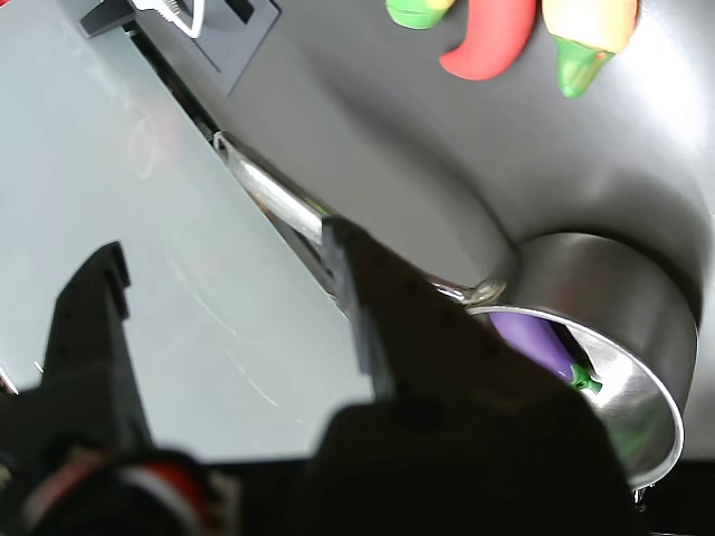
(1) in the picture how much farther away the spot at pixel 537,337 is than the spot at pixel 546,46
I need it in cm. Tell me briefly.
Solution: Looks like 12.6 centimeters.
